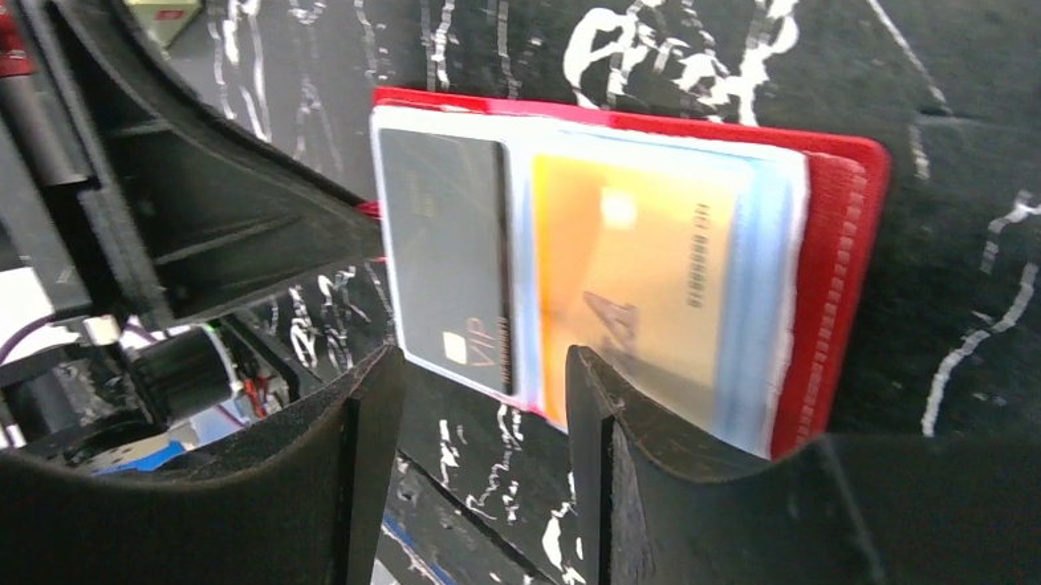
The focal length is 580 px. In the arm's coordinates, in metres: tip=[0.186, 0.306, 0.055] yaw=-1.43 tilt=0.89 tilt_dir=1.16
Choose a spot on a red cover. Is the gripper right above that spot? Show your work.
Red cover: pixel (848, 161)
Where the gripper would land: (548, 323)
Error right in the picture ~ 0.063 m
Error up in the picture ~ 0.056 m
Picture right, in the arm's axes = (cos(yaw), sin(yaw)) = (cos(-1.43), sin(-1.43)) = (0.140, -0.990)
Picture up, in the arm's axes = (-sin(yaw), cos(yaw)) = (0.990, 0.140)
Move = error right * picture right + error up * picture up = 0.063 * (0.140, -0.990) + 0.056 * (0.990, 0.140) = (0.064, -0.055) m
Target = tip + move = (0.186, 0.306) + (0.064, -0.055) = (0.250, 0.251) m
Length of the move = sqrt(0.064**2 + (-0.055)**2) = 0.084 m
Lined up (within 0.02 m)? 0.084 >= 0.02, so no
